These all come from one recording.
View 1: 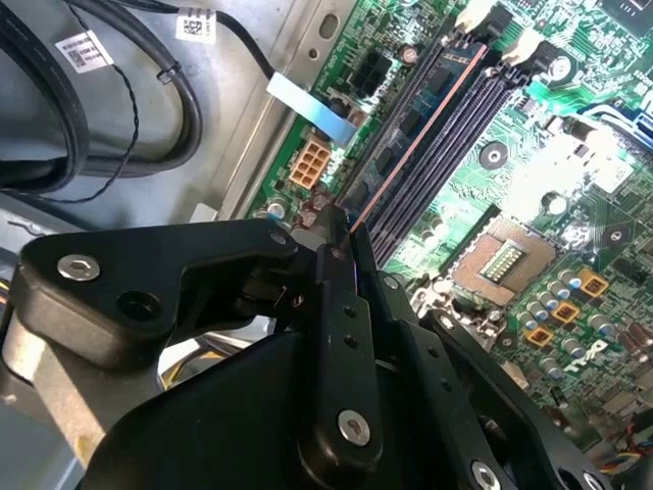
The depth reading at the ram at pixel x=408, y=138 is 0.16 meters.
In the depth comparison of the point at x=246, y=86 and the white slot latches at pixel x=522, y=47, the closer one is the white slot latches at pixel x=522, y=47.
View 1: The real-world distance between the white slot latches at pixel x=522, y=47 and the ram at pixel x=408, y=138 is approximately 0.05 meters.
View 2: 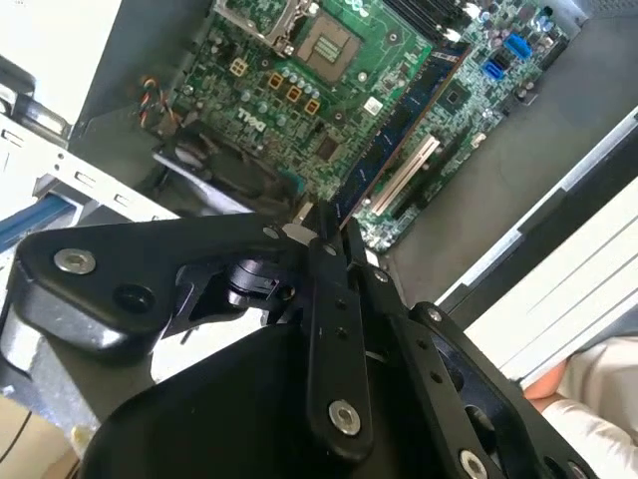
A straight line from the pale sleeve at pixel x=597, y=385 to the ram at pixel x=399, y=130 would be 0.83 meters long.
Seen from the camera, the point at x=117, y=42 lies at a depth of 0.20 meters.
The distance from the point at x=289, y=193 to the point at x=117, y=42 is 0.14 meters.
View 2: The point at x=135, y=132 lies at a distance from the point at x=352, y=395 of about 0.27 meters.
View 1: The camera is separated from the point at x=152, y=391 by 0.07 meters.
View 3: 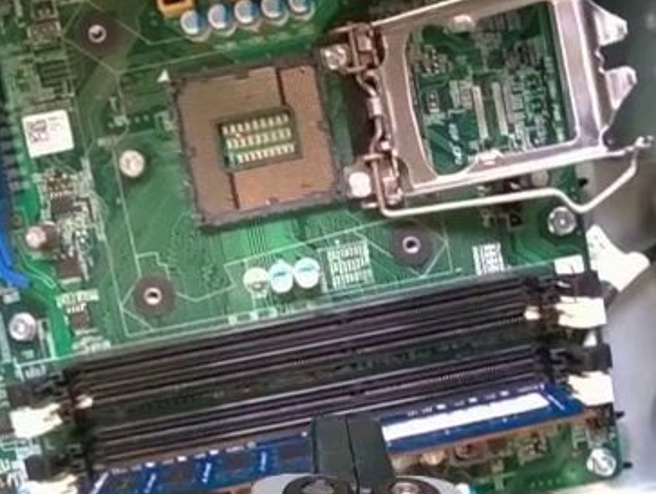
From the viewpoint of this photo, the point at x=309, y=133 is 0.20 meters away.
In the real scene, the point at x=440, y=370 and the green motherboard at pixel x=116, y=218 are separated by 0.10 meters, point to point.
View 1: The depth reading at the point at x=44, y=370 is 0.07 meters.
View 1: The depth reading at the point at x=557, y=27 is 0.15 meters.
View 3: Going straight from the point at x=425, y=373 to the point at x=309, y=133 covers 0.07 meters.
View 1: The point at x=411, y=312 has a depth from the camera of 0.11 meters.
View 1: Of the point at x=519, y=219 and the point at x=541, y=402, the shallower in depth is the point at x=519, y=219.
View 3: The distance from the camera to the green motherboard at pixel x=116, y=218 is 0.20 meters.
